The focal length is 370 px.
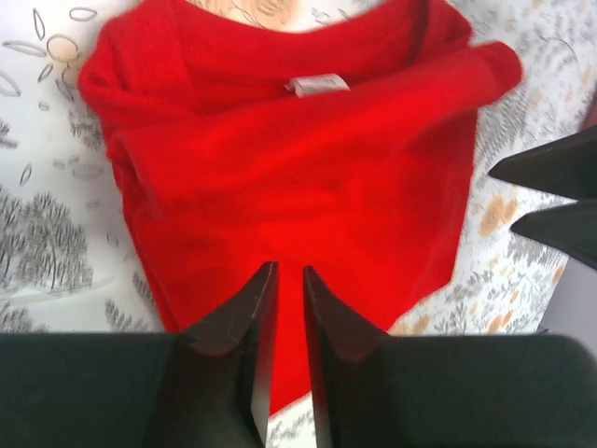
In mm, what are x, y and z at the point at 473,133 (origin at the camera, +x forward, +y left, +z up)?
(249, -125, 64)

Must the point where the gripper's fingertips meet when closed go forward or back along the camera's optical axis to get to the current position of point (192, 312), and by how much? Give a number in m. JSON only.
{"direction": "forward", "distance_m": 0.021}

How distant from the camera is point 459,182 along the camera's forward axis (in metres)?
0.258

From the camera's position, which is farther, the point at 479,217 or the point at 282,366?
the point at 479,217

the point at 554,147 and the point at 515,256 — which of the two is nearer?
the point at 554,147

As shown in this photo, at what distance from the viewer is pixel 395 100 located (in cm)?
17.0

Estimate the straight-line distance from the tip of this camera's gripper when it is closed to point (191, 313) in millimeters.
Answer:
54

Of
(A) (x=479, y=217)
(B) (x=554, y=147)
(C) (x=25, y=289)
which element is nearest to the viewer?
(C) (x=25, y=289)

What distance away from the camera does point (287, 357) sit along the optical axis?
0.211 metres

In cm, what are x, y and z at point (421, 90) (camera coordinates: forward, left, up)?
(17.7, -6.3, 6.7)

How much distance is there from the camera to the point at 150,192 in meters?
0.127

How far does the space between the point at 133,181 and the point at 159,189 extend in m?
0.022

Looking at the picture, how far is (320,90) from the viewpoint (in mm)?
173

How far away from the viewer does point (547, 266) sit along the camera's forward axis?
580 mm

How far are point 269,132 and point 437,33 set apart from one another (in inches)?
5.62

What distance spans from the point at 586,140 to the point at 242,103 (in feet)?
0.549

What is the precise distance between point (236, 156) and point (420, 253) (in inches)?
6.87

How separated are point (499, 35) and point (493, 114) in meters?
0.064

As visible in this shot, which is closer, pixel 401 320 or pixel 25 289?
pixel 25 289

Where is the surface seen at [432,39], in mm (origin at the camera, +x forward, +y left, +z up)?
(216, -84, 112)

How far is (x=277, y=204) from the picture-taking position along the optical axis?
0.182 metres

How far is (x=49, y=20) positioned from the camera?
0.404 feet

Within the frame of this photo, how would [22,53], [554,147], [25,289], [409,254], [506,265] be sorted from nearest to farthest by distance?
[22,53] < [25,289] < [554,147] < [409,254] < [506,265]

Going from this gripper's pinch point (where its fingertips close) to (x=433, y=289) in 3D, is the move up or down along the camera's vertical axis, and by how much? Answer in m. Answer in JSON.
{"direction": "down", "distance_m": 0.032}

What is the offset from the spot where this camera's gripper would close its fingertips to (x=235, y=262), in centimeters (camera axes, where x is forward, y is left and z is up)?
(2.8, 2.5, 0.1)

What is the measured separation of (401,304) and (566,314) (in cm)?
60.8

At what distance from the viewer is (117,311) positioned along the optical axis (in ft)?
0.574
